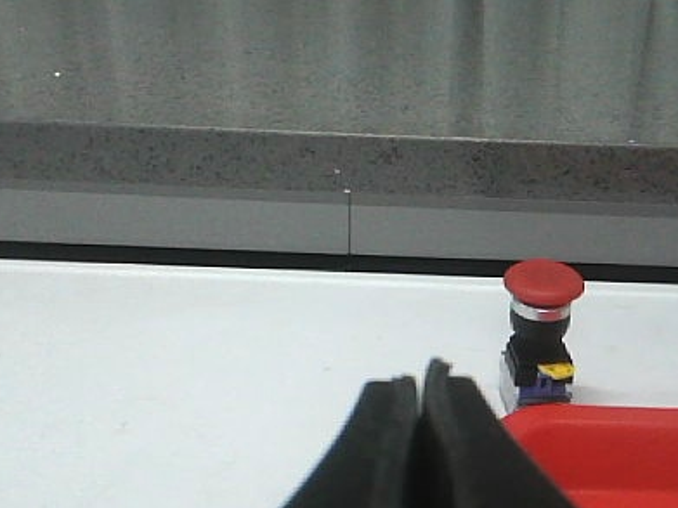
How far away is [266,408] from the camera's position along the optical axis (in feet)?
1.460

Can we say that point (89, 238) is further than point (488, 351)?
Yes

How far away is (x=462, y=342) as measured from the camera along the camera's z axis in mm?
497

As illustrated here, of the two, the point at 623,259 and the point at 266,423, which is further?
the point at 623,259

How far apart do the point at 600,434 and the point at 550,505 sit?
31.4 centimetres

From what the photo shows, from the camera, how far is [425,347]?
0.493 metres

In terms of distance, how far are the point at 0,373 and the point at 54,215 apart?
14.5 centimetres

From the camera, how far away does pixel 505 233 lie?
0.567m

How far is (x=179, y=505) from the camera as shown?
383 millimetres

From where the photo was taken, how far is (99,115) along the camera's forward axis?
570mm

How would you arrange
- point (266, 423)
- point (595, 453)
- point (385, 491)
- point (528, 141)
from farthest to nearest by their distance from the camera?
point (528, 141) > point (266, 423) > point (595, 453) > point (385, 491)

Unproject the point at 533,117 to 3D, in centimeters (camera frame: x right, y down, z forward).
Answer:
(13.3, -9.4, 57.3)

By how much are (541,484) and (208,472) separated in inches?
13.08

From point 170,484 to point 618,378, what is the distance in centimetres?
24.2

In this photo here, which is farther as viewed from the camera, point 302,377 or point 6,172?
point 6,172

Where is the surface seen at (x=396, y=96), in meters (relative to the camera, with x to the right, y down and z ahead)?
(0.042, -0.115, 0.618)

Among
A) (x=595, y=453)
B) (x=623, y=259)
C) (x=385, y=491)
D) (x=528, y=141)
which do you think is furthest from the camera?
(x=623, y=259)

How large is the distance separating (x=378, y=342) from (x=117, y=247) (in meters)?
0.212

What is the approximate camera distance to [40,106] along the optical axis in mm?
587

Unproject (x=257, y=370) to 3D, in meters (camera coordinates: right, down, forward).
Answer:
(-0.044, 0.064, 0.476)

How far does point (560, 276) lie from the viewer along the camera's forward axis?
0.407 metres

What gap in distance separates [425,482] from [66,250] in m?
0.538

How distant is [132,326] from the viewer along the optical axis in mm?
519
